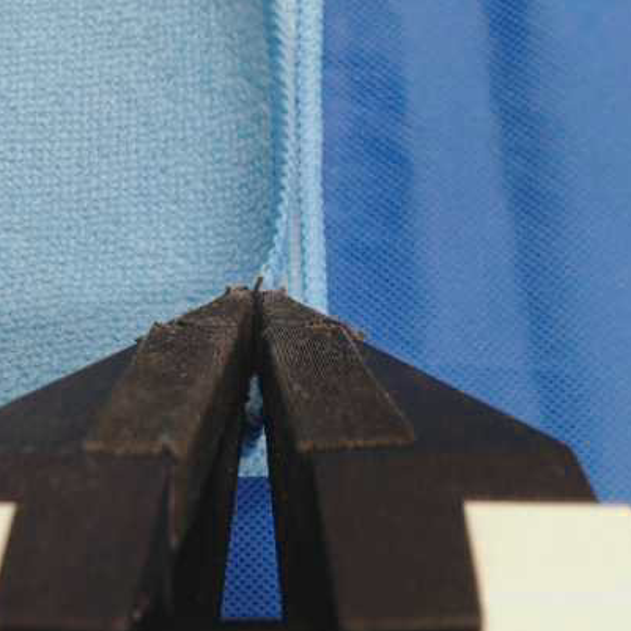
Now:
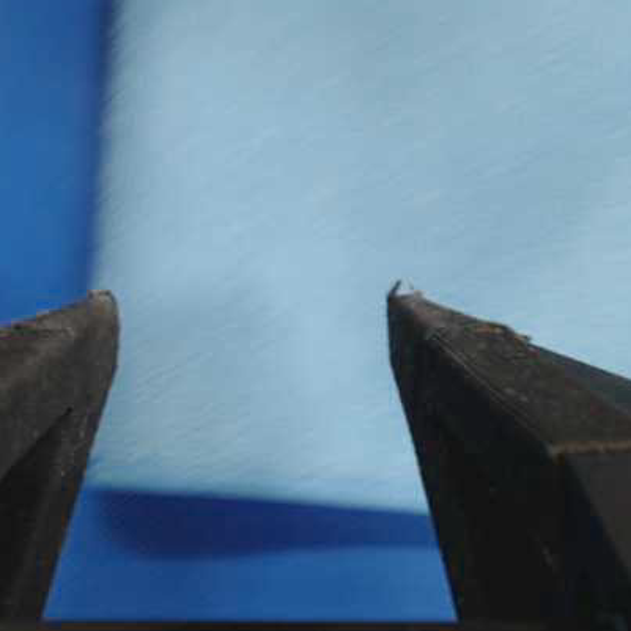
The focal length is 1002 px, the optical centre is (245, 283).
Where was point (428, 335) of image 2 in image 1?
on the gripper
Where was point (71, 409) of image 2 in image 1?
on the gripper
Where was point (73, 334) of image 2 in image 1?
on the gripper
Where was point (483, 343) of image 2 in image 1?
on the gripper
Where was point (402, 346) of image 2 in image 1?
on the gripper
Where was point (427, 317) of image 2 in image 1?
on the gripper
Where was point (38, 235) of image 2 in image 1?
out of view
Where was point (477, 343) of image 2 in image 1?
on the gripper
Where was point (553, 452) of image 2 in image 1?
on the gripper
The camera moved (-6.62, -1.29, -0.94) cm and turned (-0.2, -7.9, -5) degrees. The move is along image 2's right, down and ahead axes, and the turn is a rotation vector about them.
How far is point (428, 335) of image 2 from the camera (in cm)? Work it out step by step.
Match in image 1: it moves with the camera, so can't triangulate
Estimated depth ≈ 13.8 cm
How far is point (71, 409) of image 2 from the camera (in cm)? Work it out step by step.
Match in image 1: it moves with the camera, so can't triangulate
Estimated depth ≈ 14.2 cm
